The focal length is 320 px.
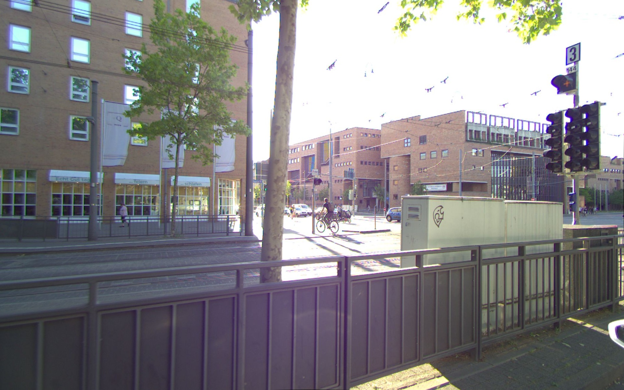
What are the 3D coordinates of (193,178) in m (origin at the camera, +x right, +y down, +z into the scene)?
(-10.20, -1.52, 26.89)

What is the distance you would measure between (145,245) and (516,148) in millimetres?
78612

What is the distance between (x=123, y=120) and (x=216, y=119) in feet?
35.6

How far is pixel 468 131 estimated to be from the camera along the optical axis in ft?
218

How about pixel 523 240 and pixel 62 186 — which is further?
pixel 62 186

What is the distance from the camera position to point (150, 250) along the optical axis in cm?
1010

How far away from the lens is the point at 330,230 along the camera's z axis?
1743 cm

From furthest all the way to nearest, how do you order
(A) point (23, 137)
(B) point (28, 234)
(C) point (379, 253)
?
(A) point (23, 137) > (B) point (28, 234) > (C) point (379, 253)

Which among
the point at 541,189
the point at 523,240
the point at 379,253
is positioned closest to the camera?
the point at 523,240

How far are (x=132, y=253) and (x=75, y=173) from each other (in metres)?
18.0

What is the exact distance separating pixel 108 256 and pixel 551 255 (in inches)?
401

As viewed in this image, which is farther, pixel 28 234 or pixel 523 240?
pixel 28 234

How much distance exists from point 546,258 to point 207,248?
30.3 ft

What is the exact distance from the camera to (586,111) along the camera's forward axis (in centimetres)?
666

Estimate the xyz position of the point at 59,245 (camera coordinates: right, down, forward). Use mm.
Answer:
(-8074, 1475, 10137)

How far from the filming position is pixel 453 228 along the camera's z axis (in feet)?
10.3

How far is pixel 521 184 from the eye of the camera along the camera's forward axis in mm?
67079

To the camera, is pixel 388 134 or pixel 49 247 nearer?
pixel 49 247

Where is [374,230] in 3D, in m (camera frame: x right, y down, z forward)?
(3.37, 1.79, 17.84)

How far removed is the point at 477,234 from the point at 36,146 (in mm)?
28476

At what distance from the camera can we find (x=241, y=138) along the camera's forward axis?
2925 centimetres

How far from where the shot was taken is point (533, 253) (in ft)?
10.9

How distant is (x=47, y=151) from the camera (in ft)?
73.8
